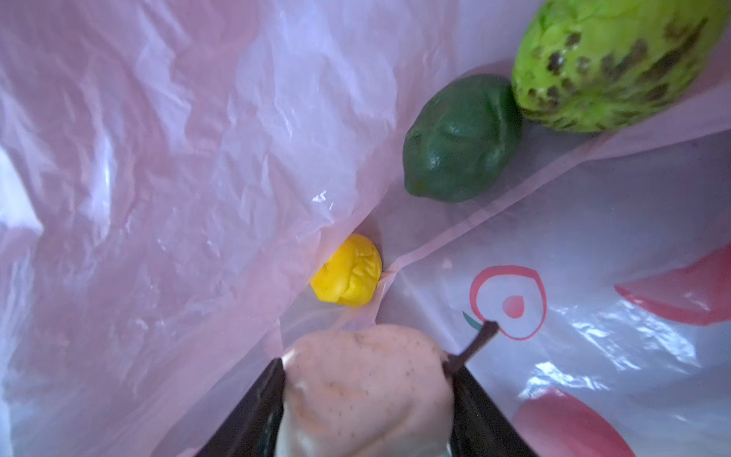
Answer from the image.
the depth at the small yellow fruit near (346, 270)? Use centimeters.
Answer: ~22 centimeters
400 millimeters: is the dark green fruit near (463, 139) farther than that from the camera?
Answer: nope
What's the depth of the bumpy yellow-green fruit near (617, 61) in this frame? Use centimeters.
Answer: ~10 centimeters
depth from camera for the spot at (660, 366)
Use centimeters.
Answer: ~14 centimeters
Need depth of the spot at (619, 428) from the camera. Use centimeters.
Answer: ~15 centimeters
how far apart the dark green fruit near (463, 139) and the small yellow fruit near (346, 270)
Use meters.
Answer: ~0.13 meters
